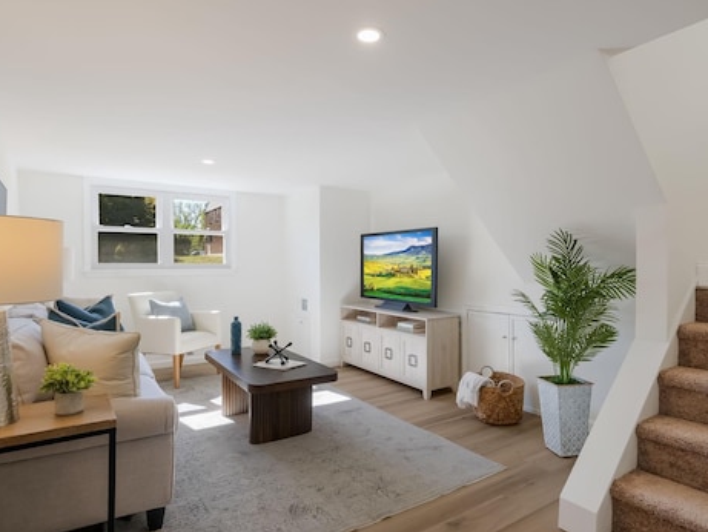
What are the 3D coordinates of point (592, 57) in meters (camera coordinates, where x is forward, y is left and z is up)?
(1.88, -1.08, 0.94)

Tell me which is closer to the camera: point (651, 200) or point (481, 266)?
point (651, 200)

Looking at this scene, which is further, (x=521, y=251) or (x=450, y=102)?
(x=521, y=251)

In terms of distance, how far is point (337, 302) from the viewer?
523cm

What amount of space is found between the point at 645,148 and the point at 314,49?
1.71 metres

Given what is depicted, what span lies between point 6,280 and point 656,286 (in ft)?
9.11

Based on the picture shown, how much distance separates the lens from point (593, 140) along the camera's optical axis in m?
2.22

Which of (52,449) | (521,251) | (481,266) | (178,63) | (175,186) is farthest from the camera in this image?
(175,186)

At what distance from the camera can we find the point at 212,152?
3.66m

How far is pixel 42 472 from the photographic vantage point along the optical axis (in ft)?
5.71

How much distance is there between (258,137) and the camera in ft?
10.6

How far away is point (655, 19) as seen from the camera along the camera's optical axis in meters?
1.60

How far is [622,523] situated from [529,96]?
6.89 ft

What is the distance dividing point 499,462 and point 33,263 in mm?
2544

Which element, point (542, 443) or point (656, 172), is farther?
point (542, 443)

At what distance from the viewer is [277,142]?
3321mm

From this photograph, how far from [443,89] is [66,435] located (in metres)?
2.27

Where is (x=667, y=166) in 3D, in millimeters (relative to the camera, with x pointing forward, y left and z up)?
(2204, -1688, 532)

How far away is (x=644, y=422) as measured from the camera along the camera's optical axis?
6.31 ft

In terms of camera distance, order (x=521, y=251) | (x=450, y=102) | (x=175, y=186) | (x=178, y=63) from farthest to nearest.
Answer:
1. (x=175, y=186)
2. (x=521, y=251)
3. (x=450, y=102)
4. (x=178, y=63)

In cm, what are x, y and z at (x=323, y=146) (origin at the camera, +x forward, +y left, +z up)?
(342, 24, 95)

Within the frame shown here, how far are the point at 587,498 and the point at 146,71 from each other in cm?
286

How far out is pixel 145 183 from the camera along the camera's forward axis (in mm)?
5040
